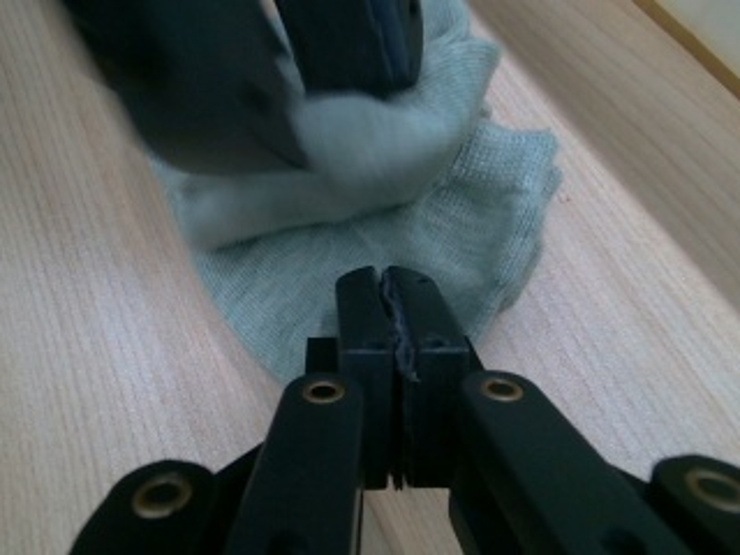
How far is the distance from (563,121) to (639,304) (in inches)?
2.07

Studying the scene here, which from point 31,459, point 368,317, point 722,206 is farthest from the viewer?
point 722,206

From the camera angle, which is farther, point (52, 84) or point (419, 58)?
point (52, 84)

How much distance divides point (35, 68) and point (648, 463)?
190mm

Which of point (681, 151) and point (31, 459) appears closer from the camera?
point (31, 459)

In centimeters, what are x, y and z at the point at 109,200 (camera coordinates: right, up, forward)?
(-6.8, 2.0, 12.7)

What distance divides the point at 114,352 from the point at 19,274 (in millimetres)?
34

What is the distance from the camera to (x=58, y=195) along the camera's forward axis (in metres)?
0.127

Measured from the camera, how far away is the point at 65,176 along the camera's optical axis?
12.9 cm

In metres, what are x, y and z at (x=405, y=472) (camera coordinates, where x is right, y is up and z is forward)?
(0.005, -0.027, 0.069)

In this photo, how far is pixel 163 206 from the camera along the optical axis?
0.126 m

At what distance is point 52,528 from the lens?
0.098 meters

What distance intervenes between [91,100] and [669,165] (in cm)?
15.8

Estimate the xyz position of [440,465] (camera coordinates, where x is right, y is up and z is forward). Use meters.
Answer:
(0.009, -0.025, 0.067)

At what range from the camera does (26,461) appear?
10.3cm

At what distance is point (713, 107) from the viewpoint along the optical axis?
0.141 m

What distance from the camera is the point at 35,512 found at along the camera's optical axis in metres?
0.099

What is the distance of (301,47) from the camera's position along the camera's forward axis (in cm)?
7.5

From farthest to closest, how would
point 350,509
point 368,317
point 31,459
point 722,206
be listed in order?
point 722,206
point 31,459
point 368,317
point 350,509

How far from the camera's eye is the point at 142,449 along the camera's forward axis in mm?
105

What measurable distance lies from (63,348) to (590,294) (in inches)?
4.86

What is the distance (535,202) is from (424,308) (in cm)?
3.2
